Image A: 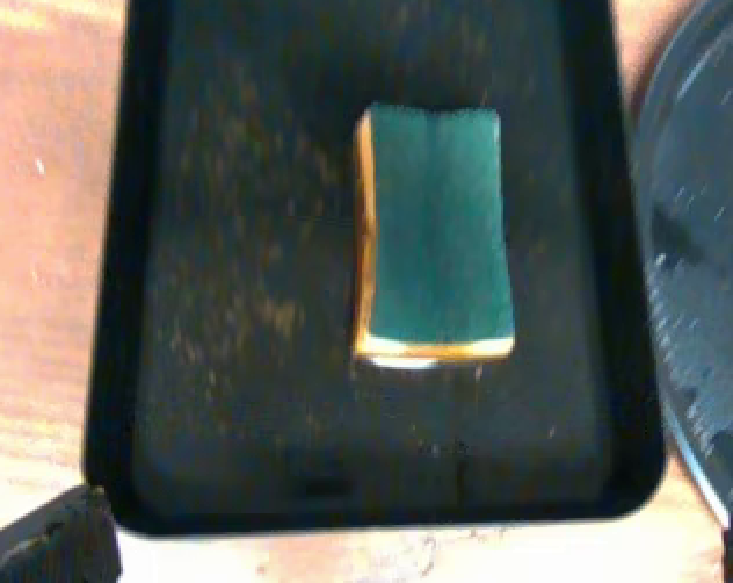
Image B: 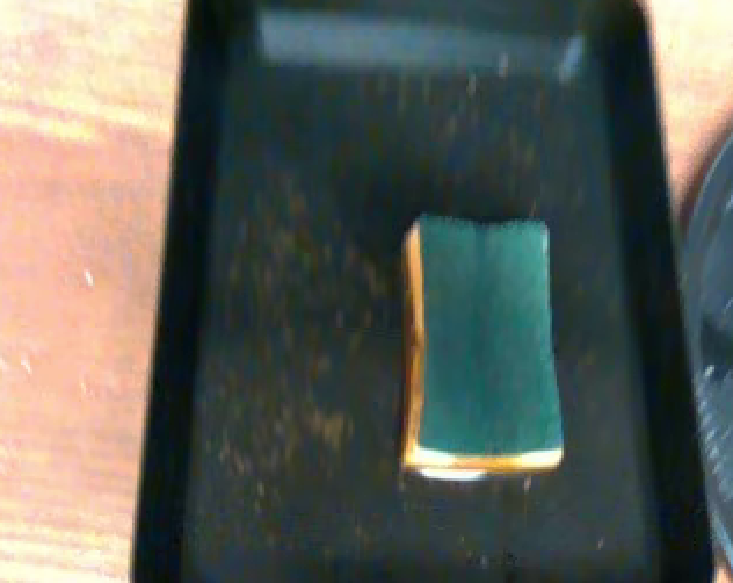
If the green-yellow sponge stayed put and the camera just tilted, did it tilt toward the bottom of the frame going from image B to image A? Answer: yes
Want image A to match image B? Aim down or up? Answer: up
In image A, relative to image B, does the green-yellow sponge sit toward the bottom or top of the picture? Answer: top
